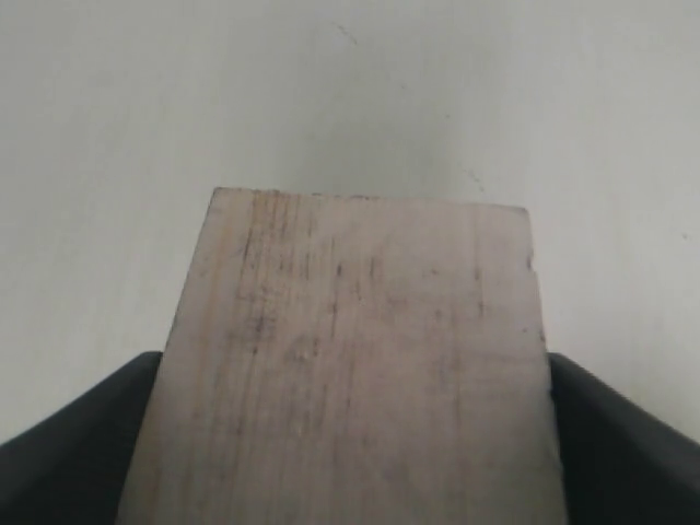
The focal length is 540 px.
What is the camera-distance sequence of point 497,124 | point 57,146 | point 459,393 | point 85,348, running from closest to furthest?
point 459,393
point 85,348
point 57,146
point 497,124

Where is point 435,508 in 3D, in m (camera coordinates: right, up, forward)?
(0.016, -0.049, 0.099)

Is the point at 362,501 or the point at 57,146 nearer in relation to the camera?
the point at 362,501

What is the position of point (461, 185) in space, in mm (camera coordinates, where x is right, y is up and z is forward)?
(56, 27, 270)

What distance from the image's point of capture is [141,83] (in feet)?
0.92

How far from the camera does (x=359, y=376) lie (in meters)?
0.11

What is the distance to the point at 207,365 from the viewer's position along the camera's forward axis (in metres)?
0.11

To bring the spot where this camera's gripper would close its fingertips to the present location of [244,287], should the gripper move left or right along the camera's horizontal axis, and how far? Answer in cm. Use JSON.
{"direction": "left", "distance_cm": 2.5}

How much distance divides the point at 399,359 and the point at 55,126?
226 mm

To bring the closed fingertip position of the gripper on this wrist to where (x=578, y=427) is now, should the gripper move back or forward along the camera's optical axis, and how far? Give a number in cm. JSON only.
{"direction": "back", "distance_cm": 2.4}

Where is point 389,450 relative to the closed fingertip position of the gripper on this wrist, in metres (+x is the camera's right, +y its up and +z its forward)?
(0.006, -0.007, -0.016)

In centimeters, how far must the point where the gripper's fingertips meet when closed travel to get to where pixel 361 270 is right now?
2.7

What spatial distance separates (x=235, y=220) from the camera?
128mm

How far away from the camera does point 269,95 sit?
28.6 cm

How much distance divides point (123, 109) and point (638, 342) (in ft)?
0.87

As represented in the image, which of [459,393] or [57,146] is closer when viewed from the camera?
[459,393]

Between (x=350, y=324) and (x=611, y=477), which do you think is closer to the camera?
(x=611, y=477)

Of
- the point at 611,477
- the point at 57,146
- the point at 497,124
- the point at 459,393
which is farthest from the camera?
the point at 497,124

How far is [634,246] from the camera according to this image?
262mm

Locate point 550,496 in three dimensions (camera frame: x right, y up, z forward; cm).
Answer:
(3.6, -4.6, 9.8)

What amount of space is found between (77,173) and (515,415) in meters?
0.22

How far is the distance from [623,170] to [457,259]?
20.7 centimetres

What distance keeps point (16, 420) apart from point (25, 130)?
13.8 cm

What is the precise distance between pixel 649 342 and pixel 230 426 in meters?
0.20

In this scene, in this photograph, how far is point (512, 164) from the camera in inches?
11.06

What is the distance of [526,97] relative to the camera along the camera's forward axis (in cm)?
30.9

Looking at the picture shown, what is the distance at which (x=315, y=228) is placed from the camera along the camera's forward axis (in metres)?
0.13
